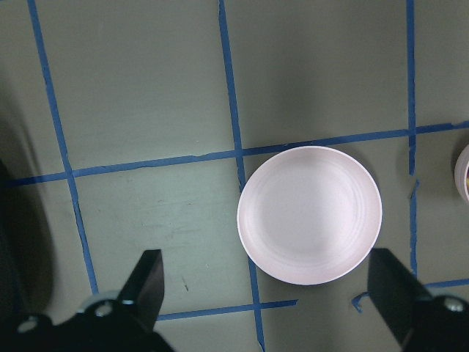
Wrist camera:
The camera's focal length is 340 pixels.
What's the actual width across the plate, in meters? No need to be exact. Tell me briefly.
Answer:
0.20 metres or so.
